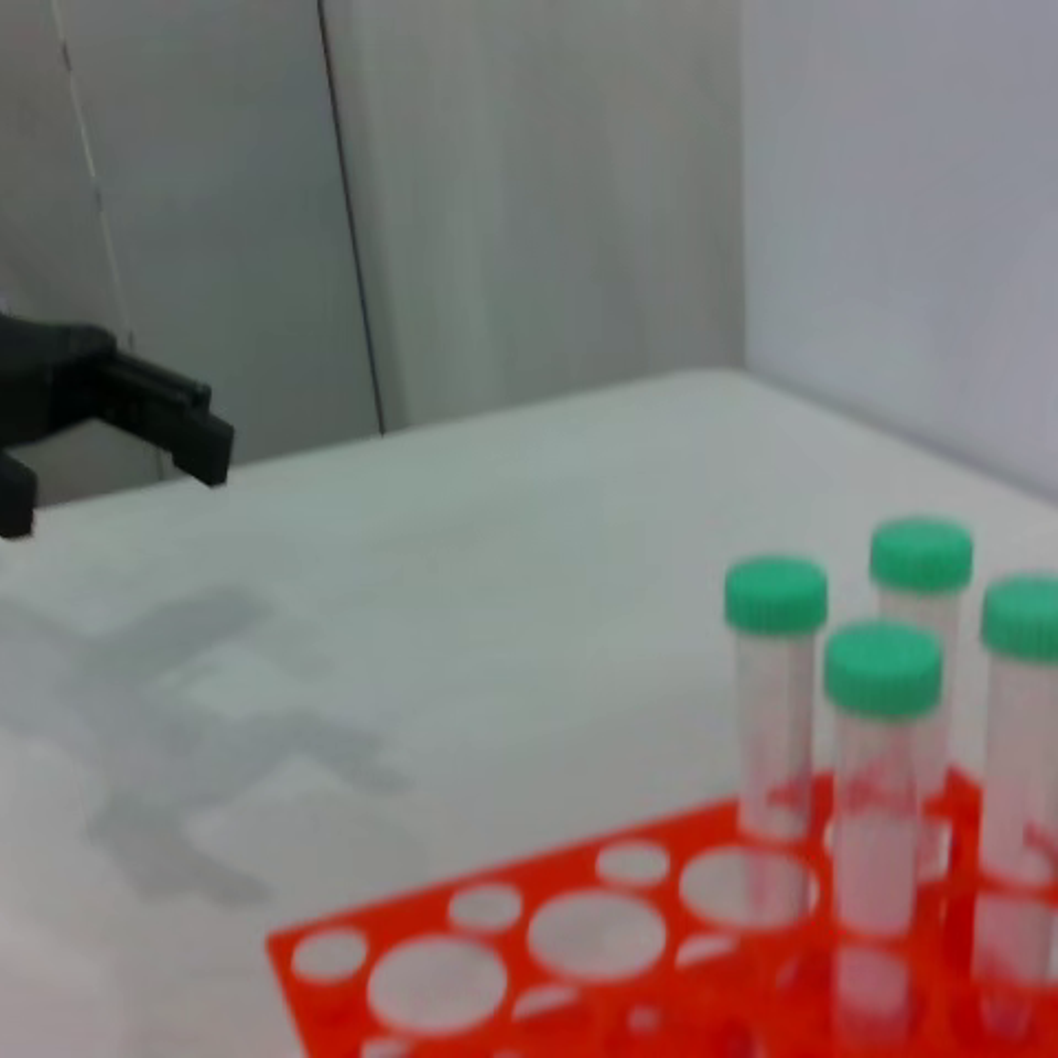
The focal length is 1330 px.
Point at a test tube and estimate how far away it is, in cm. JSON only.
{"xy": [1021, 605], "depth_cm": 26.3}
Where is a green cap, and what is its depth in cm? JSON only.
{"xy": [878, 666], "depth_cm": 26.5}
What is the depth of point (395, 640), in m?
0.566
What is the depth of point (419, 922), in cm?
30.2
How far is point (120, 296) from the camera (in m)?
1.770
